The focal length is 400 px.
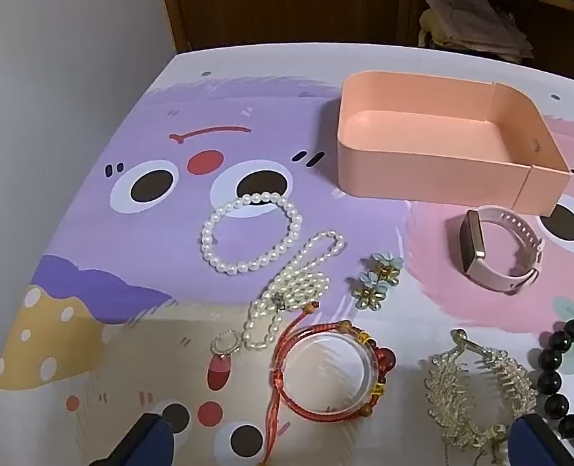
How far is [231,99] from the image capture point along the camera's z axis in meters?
0.417

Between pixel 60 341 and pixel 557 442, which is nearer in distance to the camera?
pixel 557 442

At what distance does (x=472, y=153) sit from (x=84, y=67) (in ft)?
3.421

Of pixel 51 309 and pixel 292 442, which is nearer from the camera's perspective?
pixel 292 442

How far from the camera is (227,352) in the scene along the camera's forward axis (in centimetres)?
22.6

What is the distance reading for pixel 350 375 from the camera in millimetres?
210

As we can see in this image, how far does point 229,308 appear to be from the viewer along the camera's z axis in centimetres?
24.7

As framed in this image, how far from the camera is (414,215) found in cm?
28.3

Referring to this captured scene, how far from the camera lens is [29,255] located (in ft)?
2.634

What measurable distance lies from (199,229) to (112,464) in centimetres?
22.9

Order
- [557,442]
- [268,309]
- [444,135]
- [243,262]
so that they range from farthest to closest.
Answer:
[444,135] > [243,262] > [268,309] > [557,442]

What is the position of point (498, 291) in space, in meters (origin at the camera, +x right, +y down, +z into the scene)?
(0.138, 0.035, 0.235)

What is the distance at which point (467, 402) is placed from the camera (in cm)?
19.0

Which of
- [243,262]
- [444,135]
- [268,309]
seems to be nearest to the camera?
[268,309]

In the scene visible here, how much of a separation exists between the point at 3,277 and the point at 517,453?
0.930m

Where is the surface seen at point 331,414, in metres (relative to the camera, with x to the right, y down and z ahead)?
(0.022, 0.096, 0.195)

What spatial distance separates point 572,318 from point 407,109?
0.795ft

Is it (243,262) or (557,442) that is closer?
(557,442)

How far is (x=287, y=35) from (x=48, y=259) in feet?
4.479

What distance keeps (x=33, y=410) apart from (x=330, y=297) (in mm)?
217

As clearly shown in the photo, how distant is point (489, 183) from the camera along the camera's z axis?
0.263 metres

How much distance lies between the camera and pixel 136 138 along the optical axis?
15.42 inches

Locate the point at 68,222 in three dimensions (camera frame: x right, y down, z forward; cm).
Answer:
(-19.7, -1.7, 32.4)
